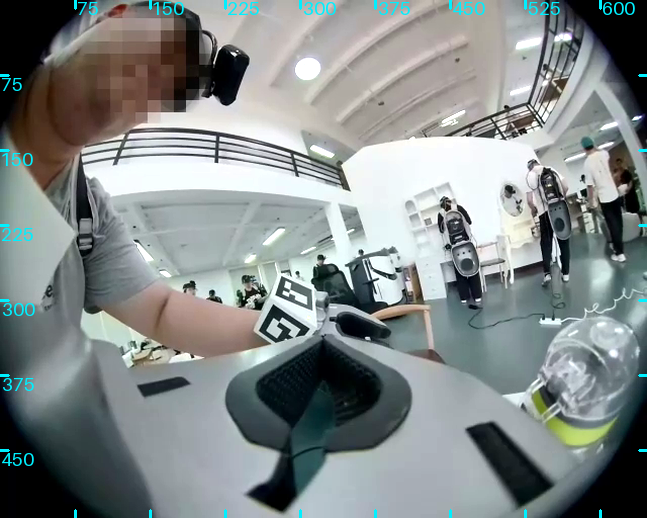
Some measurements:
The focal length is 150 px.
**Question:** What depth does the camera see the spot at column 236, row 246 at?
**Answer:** Roughly 14.0ft from the viewpoint.

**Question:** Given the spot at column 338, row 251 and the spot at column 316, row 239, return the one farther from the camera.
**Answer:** Farther: the spot at column 316, row 239

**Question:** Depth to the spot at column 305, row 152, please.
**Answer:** Close to 10.7ft.

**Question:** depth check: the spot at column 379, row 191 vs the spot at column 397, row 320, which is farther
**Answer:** The spot at column 379, row 191, I'd say.

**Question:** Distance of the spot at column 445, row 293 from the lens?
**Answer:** The camera is 6.8ft from the spot at column 445, row 293.

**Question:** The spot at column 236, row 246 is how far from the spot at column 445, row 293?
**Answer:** Looks like 17.2ft.

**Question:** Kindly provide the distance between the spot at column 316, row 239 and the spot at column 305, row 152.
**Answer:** Somewhere around 10.8ft.

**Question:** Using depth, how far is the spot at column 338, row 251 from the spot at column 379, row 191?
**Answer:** That's roughly 5.4ft.

